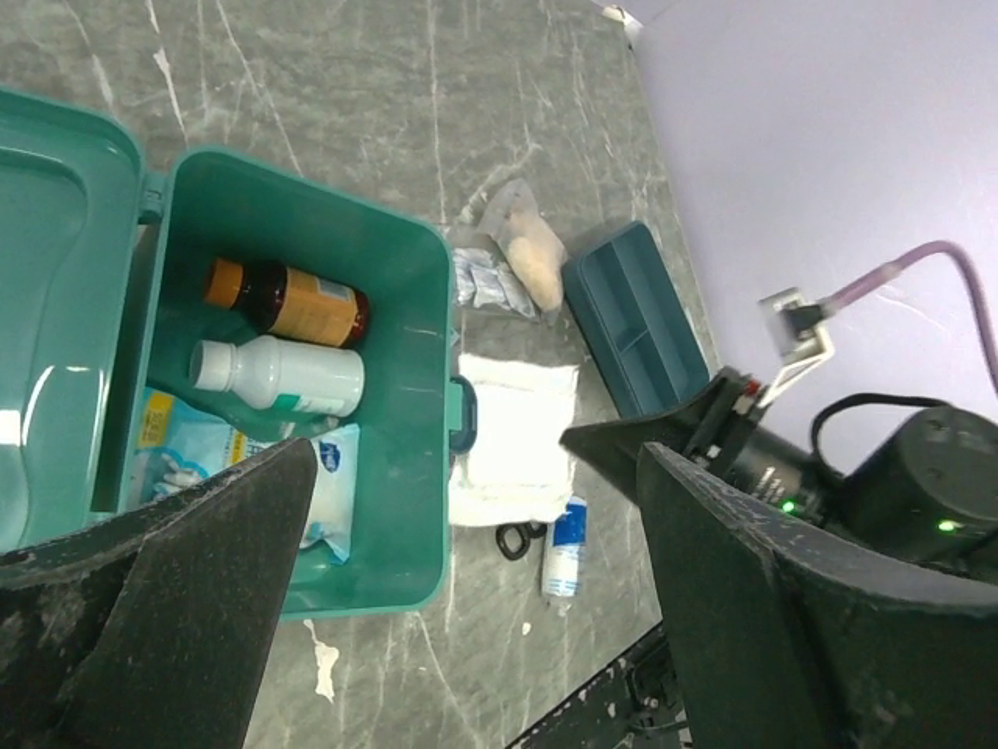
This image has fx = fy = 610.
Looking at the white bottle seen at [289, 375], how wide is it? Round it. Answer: 0.04 m
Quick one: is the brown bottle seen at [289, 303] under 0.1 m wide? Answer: Yep
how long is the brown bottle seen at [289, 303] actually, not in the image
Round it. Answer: 0.10 m
